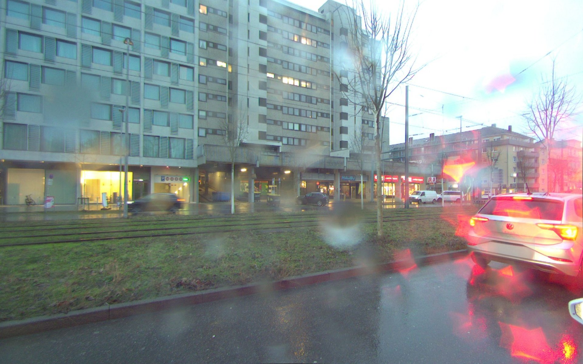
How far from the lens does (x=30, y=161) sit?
98.5 feet

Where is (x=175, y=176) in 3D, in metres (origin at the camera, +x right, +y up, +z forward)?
(-14.81, 0.97, 37.31)

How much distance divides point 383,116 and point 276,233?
13.5ft

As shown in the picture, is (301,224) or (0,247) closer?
(0,247)

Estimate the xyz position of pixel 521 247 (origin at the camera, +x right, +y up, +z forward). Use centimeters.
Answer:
(369, -98, 484)

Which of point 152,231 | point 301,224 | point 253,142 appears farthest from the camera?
point 253,142

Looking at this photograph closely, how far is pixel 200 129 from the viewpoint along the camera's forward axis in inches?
1905

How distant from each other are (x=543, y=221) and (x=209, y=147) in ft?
107

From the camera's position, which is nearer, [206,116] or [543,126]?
[543,126]

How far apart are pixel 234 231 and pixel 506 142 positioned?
93.1m

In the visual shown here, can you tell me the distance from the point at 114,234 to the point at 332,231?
6017 millimetres

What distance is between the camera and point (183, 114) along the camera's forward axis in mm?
36879

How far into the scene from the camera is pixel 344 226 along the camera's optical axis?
32.6ft

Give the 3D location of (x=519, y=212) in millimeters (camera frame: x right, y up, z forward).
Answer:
(3733, -455, 4946)

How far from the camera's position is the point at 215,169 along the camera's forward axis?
54.6m

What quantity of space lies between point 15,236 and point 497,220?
10.7 m

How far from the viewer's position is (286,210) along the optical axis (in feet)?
57.2

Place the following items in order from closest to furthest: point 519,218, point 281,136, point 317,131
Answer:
point 519,218, point 281,136, point 317,131

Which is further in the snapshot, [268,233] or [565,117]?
[565,117]

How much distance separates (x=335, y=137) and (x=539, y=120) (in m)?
48.8

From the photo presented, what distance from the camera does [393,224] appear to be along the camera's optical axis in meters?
10.6

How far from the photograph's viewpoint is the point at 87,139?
30947 mm

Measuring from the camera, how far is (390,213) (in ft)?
52.0
